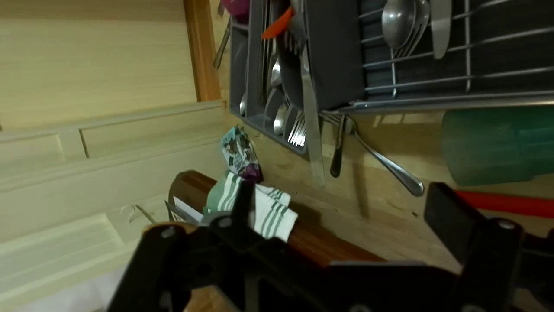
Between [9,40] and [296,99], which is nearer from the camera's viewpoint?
[296,99]

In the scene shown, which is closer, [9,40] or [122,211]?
[122,211]

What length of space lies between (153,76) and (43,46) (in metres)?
0.76

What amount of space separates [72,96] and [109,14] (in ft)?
2.23

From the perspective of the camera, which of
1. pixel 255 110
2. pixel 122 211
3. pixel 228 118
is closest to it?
pixel 255 110

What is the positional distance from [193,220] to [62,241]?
409mm

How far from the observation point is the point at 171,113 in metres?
1.94

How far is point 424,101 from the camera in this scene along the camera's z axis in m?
0.34

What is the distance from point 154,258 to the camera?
0.09m

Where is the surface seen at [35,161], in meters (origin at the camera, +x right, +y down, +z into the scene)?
(-1.159, 0.022, 1.508)

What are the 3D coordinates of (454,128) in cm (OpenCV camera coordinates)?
(17.3, -2.9, 31.5)

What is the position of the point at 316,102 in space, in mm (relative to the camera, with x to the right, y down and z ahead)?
(41, -62, 358)

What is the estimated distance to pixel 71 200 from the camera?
161.5 cm

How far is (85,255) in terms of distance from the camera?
2.587ft

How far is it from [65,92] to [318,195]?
7.744 feet

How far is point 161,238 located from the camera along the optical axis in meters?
0.10

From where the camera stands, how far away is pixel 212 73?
269.4cm

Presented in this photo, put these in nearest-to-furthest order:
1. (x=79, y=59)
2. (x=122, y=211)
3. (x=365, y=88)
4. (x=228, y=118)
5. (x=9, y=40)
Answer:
(x=365, y=88) < (x=228, y=118) < (x=122, y=211) < (x=9, y=40) < (x=79, y=59)

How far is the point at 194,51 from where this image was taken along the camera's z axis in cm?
285.1

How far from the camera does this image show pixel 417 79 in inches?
14.78

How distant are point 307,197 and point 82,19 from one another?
8.062 feet

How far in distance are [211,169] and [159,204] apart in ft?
3.67
